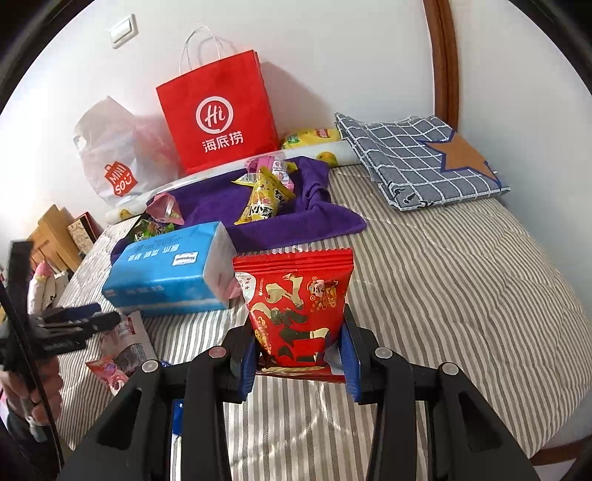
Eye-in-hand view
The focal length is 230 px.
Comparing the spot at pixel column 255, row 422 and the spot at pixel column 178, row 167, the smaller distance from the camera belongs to the spot at pixel column 255, row 422.
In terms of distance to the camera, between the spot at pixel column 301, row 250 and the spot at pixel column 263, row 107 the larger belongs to the spot at pixel column 263, row 107.
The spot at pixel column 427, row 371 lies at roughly 6.6 cm from the camera.
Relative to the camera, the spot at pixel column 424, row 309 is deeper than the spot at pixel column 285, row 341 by 8.8 cm.
